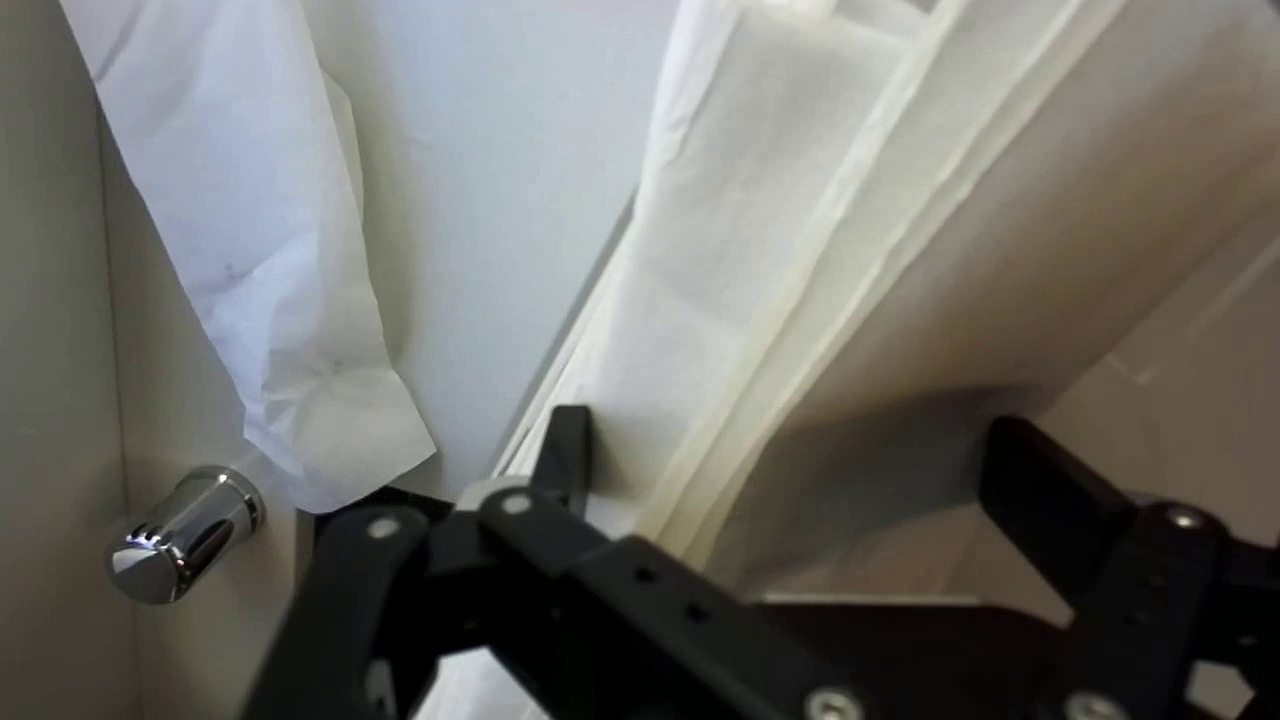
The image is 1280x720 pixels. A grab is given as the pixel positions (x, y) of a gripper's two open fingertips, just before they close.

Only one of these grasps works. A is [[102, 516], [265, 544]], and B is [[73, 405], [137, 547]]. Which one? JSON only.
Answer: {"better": "A", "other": "slips"}

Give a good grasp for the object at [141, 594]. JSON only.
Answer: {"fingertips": [[138, 492], [233, 578]]}

